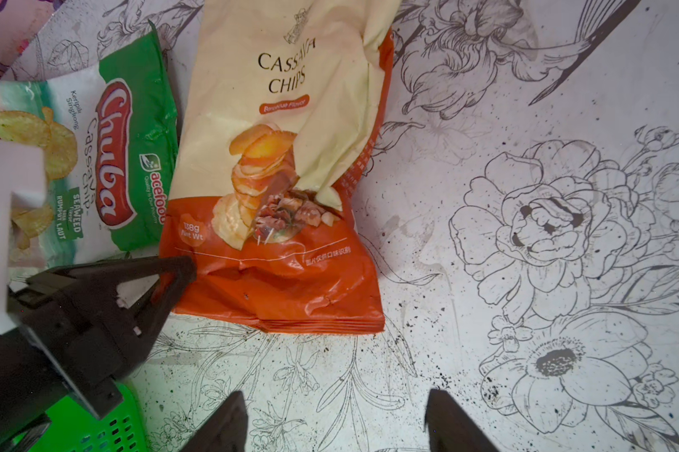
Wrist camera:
Question: Should someone push the red logo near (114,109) rightward, as the camera sees it, to bring it within the gripper's reach?
A. no
B. yes
Answer: B

Question: Does the left side of the frame lie nearer to the red logo than the right side does?
A. yes
B. no
Answer: A

